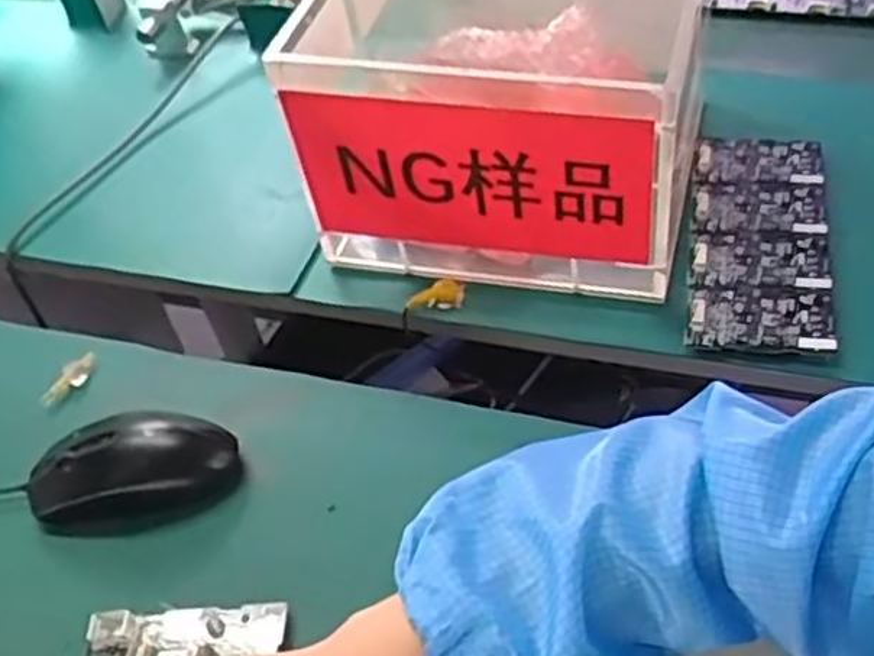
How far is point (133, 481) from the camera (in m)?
0.525
